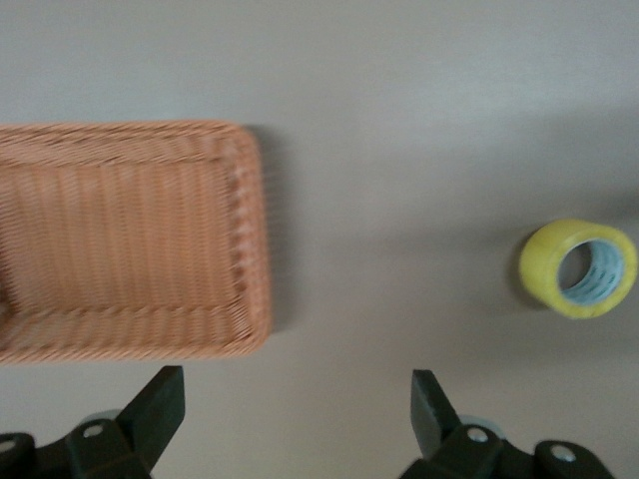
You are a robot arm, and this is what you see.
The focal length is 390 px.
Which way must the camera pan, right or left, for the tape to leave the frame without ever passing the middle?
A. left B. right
A
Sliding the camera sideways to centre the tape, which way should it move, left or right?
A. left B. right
B
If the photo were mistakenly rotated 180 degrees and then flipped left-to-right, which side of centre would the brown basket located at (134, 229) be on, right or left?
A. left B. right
A
